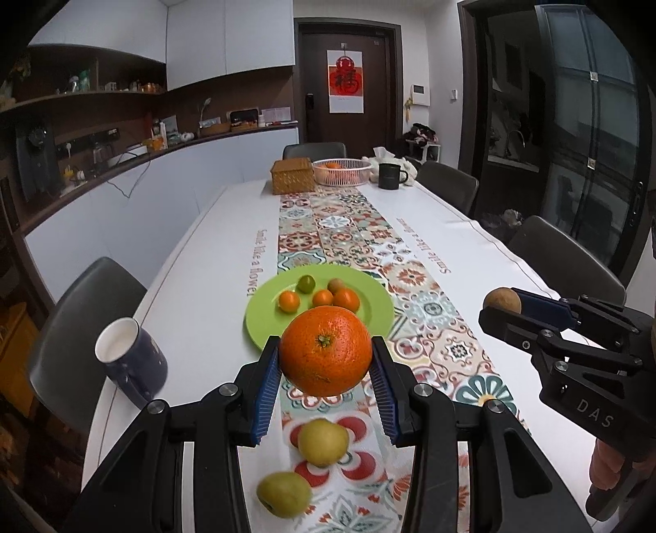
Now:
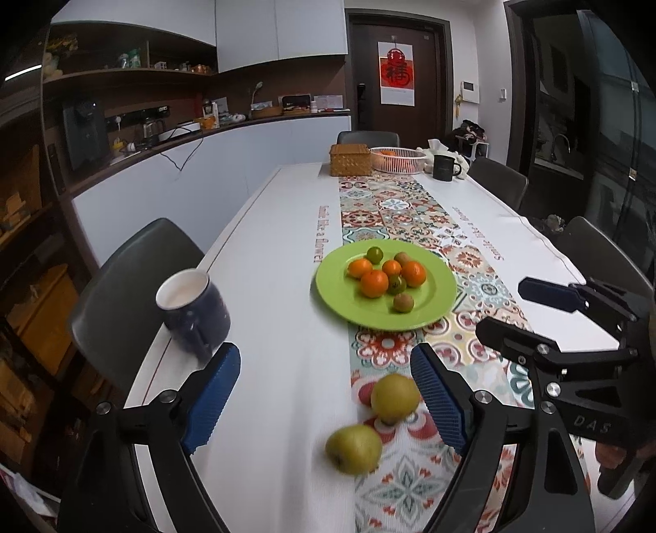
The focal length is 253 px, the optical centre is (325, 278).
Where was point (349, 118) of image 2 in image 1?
[296, 130]
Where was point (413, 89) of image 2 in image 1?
[362, 95]
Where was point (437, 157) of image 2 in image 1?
[382, 165]
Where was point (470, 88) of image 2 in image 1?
[421, 91]
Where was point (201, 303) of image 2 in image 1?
[135, 353]
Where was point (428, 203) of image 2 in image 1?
[370, 216]
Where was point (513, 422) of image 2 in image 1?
on the gripper
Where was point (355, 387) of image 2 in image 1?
[286, 430]
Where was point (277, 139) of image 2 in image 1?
[225, 156]
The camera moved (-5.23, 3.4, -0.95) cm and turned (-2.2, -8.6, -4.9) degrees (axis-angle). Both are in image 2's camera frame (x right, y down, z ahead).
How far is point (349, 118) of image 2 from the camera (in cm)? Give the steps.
Match in image 1: (296, 130)
Lens distortion: too large to triangulate
Estimated depth ≈ 162.4 cm
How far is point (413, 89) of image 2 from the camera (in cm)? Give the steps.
Match in image 1: (362, 95)
Lens distortion: too large to triangulate
Estimated depth ≈ 175.5 cm
